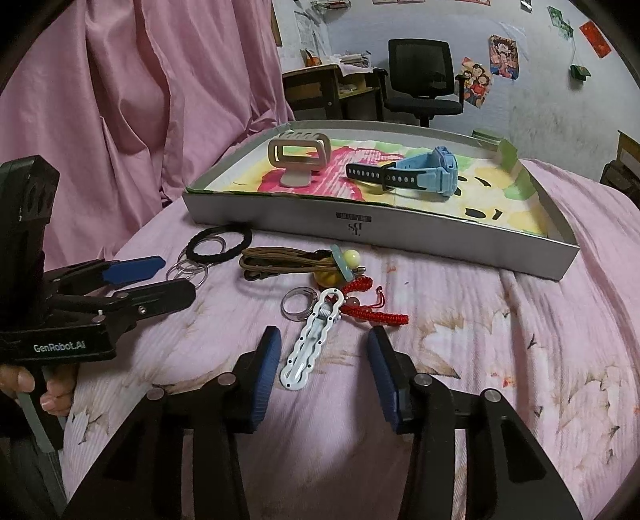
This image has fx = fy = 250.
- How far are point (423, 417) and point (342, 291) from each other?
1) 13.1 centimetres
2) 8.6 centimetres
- 2
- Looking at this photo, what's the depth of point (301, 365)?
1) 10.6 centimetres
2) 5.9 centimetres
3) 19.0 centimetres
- 1
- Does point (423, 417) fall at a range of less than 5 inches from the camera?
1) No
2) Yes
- 2
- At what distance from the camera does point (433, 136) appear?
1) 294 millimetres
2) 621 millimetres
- 1
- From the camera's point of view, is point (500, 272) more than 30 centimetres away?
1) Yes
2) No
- 2
